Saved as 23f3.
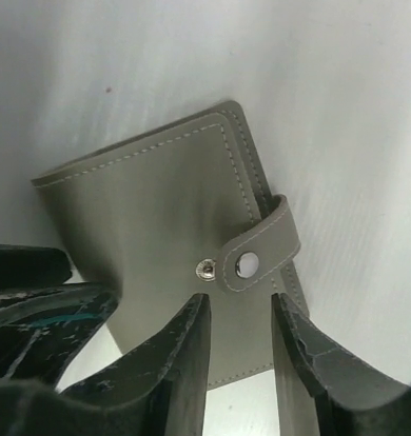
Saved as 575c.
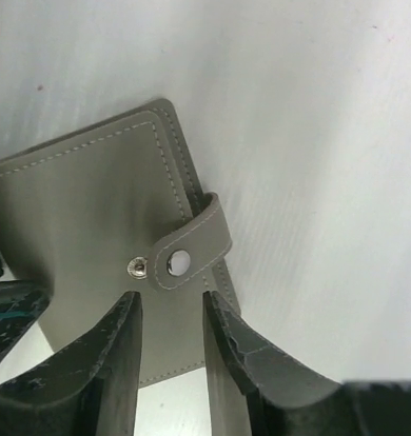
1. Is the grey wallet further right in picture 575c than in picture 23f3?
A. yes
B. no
B. no
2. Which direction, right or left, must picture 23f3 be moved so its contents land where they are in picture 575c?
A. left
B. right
A. left
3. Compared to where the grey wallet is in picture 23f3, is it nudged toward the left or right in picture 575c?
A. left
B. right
A. left
